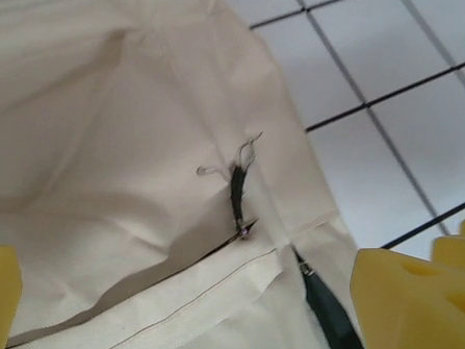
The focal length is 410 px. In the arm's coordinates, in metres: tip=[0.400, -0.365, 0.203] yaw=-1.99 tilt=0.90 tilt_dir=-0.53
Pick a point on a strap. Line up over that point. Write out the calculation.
Strap: pixel (345, 346)
Where the gripper would land: (151, 286)
Gap right in the image ≈ 0.122 m
Gap up in the image ≈ -0.032 m
Image right, in the arm's axes = (cos(yaw), sin(yaw)) = (cos(-1.99), sin(-1.99)) = (-0.407, -0.913)
Image up, in the arm's axes = (-sin(yaw), cos(yaw)) = (0.913, -0.407)
Move = gap right × image right + gap up × image up = 0.122 × (-0.407, -0.913) + (-0.032) × (0.913, -0.407) = (-0.079, -0.098) m
Target = tip + move = (0.400, -0.365) + (-0.079, -0.098) = (0.321, -0.463) m
Length of the move = √((-0.079)² + (-0.098)²) = 0.126 m
Lined up before moving (within 0.02 m)? 0.126 ≥ 0.02, so no
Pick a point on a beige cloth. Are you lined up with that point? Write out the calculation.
Beige cloth: pixel (45, 122)
Where the gripper would land: (151, 286)
Gap right in the image ≈ -0.070 m
Gap up in the image ≈ 0.097 m
Image right, in the arm's axes = (cos(yaw), sin(yaw)) = (cos(-1.99), sin(-1.99)) = (-0.407, -0.913)
Image up, in the arm's axes = (-sin(yaw), cos(yaw)) = (0.913, -0.407)
Move = gap right × image right + gap up × image up = -0.070 × (-0.407, -0.913) + 0.097 × (0.913, -0.407) = (0.117, 0.024) m
Target = tip + move = (0.400, -0.365) + (0.117, 0.024) = (0.517, -0.341) m
Length of the move = √(0.117² + 0.024²) = 0.119 m
Lined up (within 0.02 m)? 0.119 ≥ 0.02, so no
